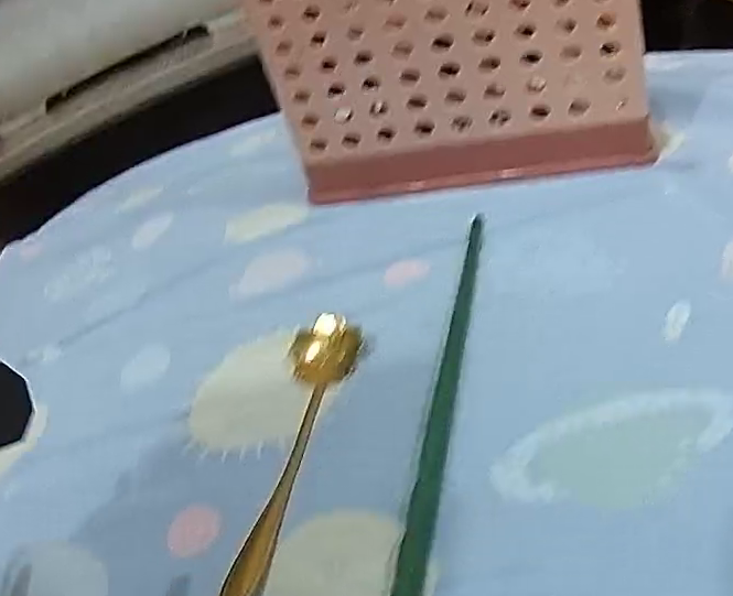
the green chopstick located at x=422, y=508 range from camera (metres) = 0.18
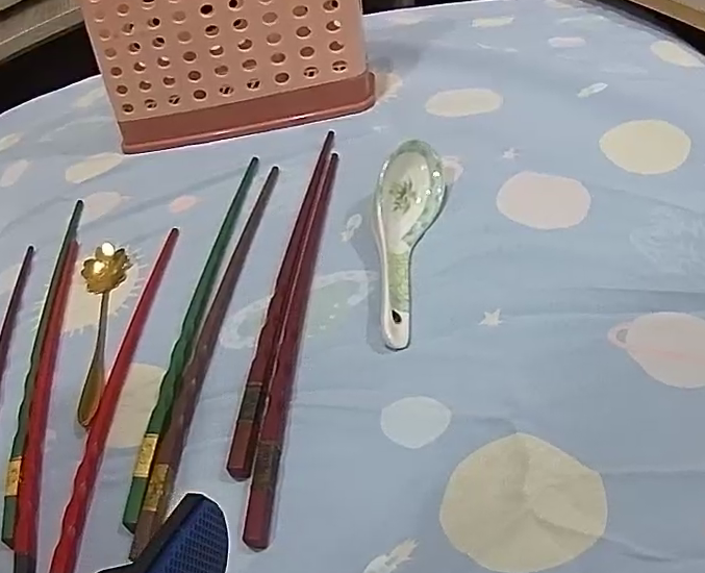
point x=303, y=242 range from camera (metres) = 0.32
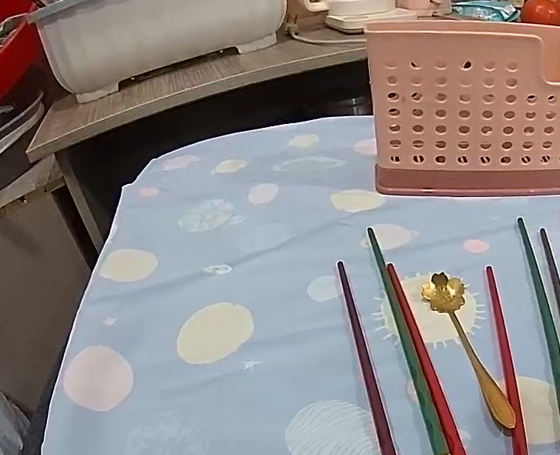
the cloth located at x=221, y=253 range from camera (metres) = 0.38
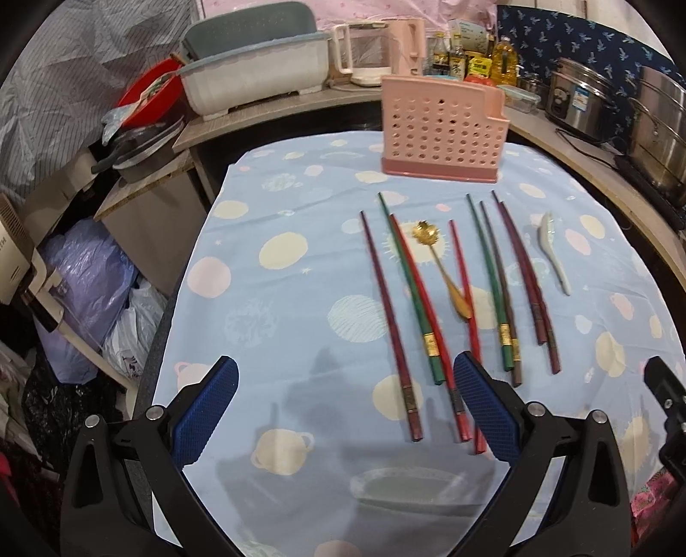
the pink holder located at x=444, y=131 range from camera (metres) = 0.30
